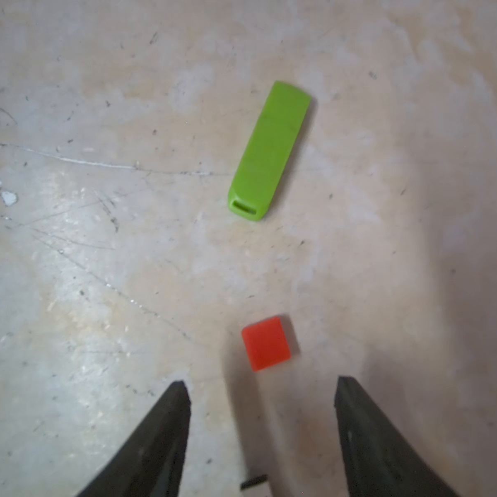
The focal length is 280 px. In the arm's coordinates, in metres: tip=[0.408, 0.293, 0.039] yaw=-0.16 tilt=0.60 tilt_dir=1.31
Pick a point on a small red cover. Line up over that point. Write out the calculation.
Small red cover: pixel (264, 335)
Where the gripper would land: (257, 378)
Error right in the image ≈ 0.002 m
Error up in the image ≈ 0.018 m
Image right, in the arm's axes = (cos(yaw), sin(yaw)) = (cos(-0.16), sin(-0.16)) = (0.987, -0.159)
Image up, in the arm's axes = (-sin(yaw), cos(yaw)) = (0.159, 0.987)
Move = error right * image right + error up * image up = 0.002 * (0.987, -0.159) + 0.018 * (0.159, 0.987) = (0.005, 0.017) m
Target = tip + move = (0.408, 0.293) + (0.005, 0.017) = (0.413, 0.310) m
Length of the move = sqrt(0.005^2 + 0.017^2) = 0.018 m
Lined up already (within 0.02 m)? 0.018 < 0.02, so yes
